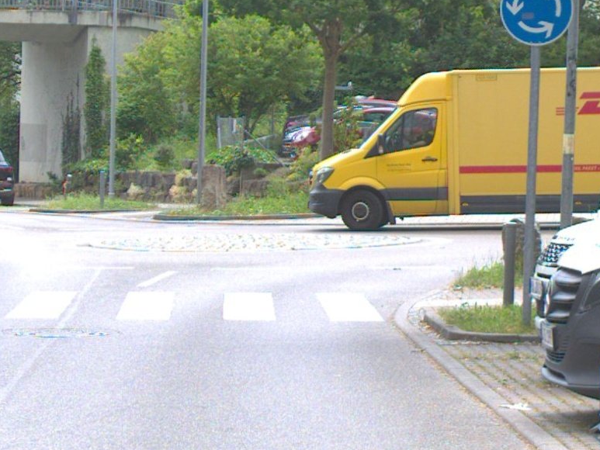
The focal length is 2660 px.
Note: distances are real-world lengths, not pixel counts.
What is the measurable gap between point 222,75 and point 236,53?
0.76m

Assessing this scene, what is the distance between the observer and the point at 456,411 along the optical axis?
53.3ft

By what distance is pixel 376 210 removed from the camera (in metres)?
44.9

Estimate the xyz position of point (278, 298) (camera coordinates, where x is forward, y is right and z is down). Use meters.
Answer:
(27.62, -0.23, 0.76)

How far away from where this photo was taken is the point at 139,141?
70605 millimetres

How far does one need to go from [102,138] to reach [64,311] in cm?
5285

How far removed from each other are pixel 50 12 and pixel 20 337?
5452cm

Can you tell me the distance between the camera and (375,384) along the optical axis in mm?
18182

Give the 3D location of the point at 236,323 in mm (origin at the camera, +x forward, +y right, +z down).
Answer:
(24161, -579, 883)

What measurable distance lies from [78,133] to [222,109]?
1006cm

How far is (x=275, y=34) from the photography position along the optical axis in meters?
67.2

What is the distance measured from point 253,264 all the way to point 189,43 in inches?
1570

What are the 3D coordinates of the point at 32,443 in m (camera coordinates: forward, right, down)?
(14.42, -1.45, 1.18)

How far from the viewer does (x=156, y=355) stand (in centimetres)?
2056

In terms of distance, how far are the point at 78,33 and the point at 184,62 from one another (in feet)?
20.0

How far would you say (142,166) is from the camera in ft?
232

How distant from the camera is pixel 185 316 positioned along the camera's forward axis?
970 inches

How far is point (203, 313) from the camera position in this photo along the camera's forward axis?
25383 millimetres
